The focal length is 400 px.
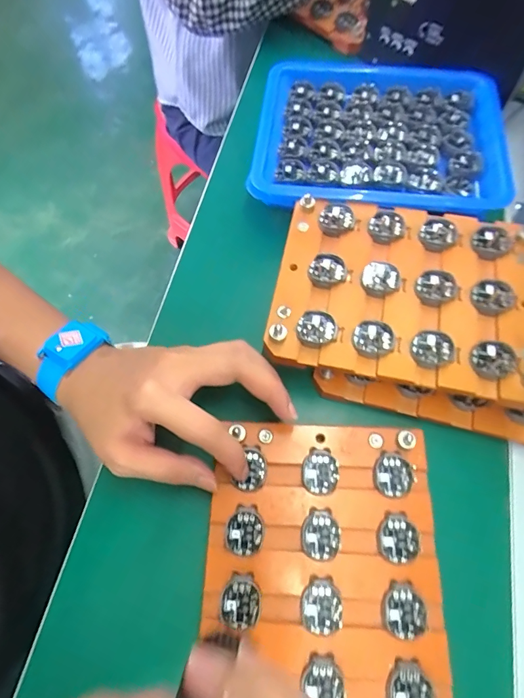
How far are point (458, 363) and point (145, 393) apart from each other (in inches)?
8.07

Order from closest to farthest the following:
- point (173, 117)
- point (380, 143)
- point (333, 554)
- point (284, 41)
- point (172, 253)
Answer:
point (333, 554) → point (380, 143) → point (284, 41) → point (173, 117) → point (172, 253)

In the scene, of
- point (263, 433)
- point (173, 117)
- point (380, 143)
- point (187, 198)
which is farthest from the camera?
point (187, 198)

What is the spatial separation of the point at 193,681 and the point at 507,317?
28.0 centimetres

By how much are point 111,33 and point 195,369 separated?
272.2 cm

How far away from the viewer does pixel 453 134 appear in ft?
1.218

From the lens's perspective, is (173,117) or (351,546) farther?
(173,117)

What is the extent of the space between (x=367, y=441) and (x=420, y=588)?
0.093 metres

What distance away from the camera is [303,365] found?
0.283m

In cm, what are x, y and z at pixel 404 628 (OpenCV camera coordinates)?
(8.5, 16.7, 24.4)

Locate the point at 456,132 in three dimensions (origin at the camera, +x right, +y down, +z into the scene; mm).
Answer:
(181, -202, 371)

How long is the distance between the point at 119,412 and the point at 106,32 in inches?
109.80

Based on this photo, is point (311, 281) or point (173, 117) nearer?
point (311, 281)

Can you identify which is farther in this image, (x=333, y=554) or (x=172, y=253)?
(x=172, y=253)

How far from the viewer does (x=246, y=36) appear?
0.540 m

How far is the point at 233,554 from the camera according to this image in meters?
0.263

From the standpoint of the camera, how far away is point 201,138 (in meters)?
0.778

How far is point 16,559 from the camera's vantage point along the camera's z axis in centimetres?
29.4

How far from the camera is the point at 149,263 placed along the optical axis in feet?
4.639

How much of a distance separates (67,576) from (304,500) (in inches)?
6.84

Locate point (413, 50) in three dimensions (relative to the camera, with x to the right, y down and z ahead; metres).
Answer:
(0.174, -0.344, 0.458)

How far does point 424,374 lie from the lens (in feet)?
0.893

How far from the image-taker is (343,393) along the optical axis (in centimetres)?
30.6
